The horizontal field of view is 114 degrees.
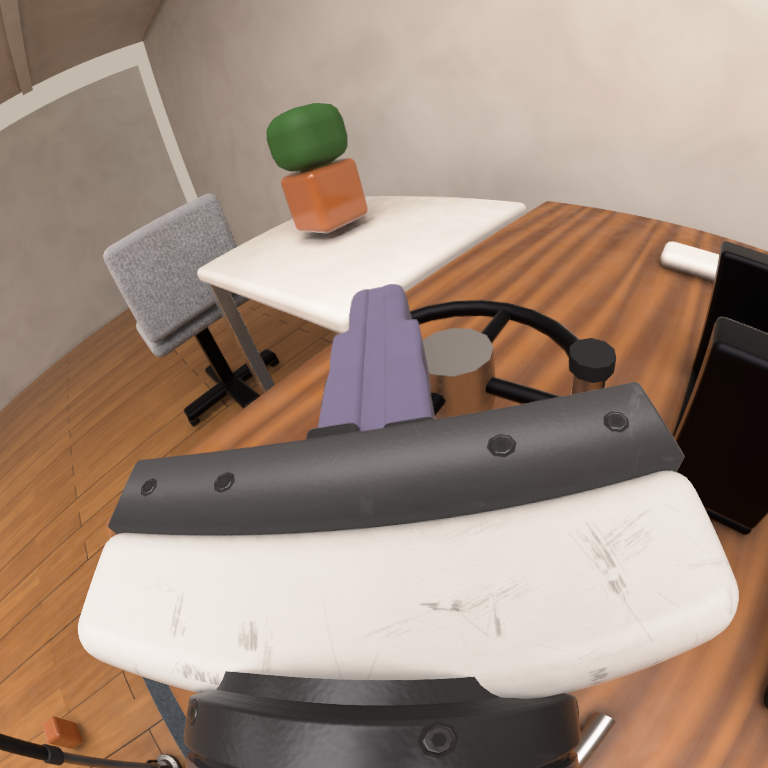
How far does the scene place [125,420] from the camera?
1.951 meters

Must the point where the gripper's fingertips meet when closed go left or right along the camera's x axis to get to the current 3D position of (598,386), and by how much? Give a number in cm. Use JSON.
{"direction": "right", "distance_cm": 9.6}

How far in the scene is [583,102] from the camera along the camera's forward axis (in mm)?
802

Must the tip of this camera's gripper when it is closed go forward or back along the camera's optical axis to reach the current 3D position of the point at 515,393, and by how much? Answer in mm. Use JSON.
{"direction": "forward", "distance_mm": 42}

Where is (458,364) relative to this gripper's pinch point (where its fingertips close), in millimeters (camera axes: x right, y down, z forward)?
(39, 20, 46)

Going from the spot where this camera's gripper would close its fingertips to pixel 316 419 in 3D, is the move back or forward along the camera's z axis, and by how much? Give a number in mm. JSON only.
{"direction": "forward", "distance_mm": 264}

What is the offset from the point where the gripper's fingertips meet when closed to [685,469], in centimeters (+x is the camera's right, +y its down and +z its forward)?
(21.8, 9.1, 6.3)

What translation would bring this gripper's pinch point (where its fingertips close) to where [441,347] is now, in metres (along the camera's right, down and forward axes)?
(0.032, 0.010, 0.061)

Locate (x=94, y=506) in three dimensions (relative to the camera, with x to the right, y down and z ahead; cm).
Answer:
(-142.4, 60.3, 145.0)

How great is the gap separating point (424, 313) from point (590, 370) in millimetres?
145

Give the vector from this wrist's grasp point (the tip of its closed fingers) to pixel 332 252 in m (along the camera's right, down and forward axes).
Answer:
(-0.119, -0.277, 0.706)

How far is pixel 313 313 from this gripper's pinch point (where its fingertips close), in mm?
538

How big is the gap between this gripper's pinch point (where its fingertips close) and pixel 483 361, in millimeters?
70

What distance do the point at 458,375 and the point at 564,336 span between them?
0.262 feet

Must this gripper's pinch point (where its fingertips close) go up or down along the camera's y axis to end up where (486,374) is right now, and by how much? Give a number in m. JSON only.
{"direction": "down", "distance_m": 0.025}

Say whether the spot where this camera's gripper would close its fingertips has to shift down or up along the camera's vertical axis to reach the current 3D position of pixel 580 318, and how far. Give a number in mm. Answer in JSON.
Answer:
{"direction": "up", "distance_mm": 54}

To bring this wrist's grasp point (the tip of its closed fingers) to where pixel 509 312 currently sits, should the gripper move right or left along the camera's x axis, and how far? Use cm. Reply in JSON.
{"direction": "right", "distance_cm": 8.6}

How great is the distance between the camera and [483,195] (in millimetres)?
1284

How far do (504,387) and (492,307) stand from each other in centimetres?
8.3

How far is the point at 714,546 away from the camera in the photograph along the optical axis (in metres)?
0.035
